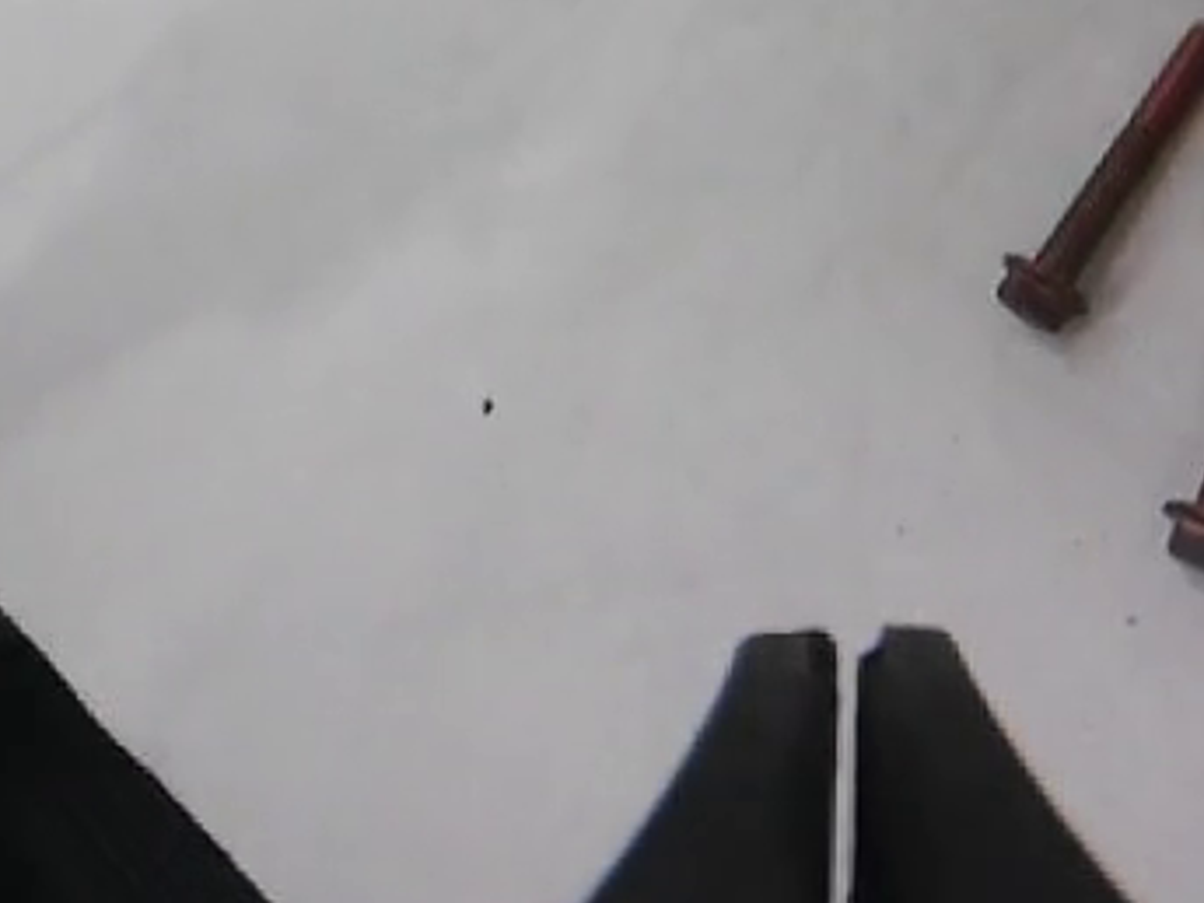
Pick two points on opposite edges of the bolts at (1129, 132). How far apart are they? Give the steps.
Real size ≈ 7.1 cm
Edge pixels: (1025, 322), (1187, 28)
Apparent size = √((1187 − 1025)² + (322 − 28)²) = 336 px
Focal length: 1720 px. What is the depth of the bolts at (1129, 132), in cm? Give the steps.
Distance = focal length × real size ÷ apparent size = 1720 × 7.1 ÷ 336 = 36.3 cm
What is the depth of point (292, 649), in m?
0.412
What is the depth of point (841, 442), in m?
0.370
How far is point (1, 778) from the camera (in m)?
0.431
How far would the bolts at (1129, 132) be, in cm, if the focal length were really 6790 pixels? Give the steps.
Distance = focal length × real size ÷ apparent size = 6790 × 7.1 ÷ 336 = 143.5 cm
